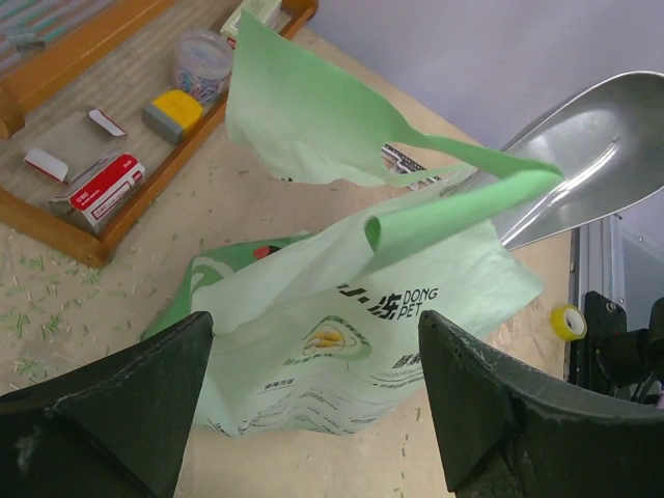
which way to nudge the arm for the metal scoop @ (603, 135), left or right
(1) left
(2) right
(2) right
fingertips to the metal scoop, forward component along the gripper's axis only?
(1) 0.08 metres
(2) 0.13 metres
(2) 0.13 metres
